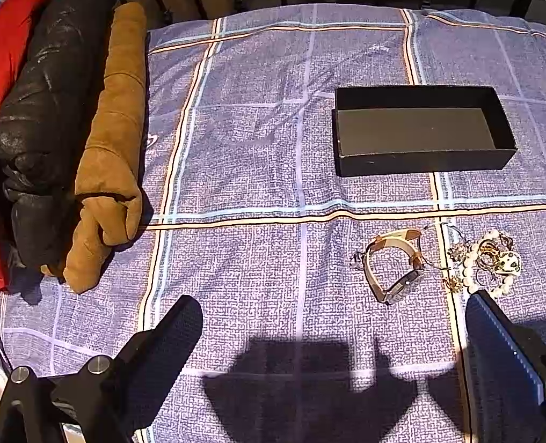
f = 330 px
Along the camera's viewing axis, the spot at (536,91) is 13 in out.
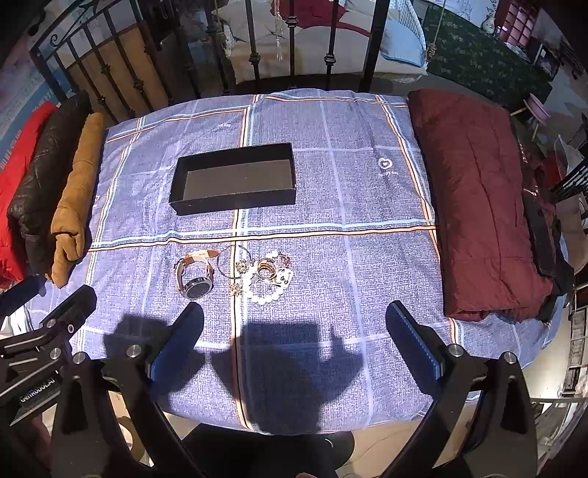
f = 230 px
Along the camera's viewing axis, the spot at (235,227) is 13 in out.
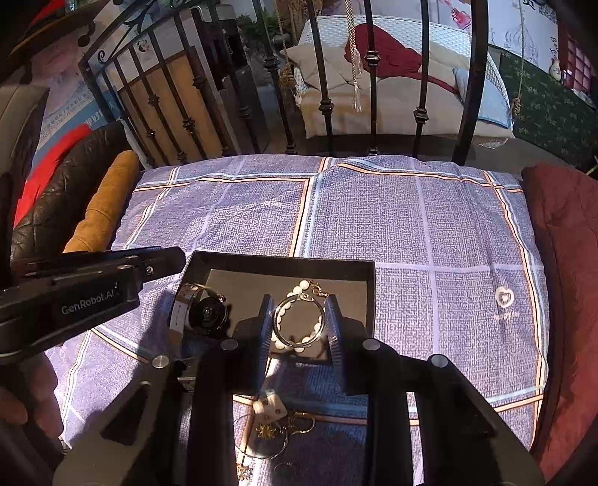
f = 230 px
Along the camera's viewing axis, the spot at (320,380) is 7 in out.
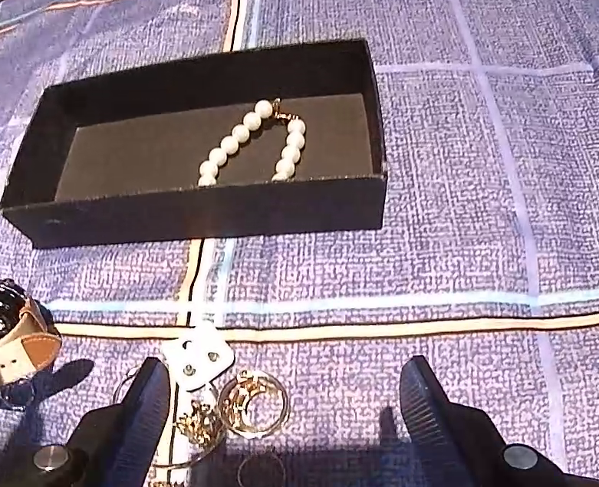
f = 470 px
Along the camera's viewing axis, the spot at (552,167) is 9 in out.
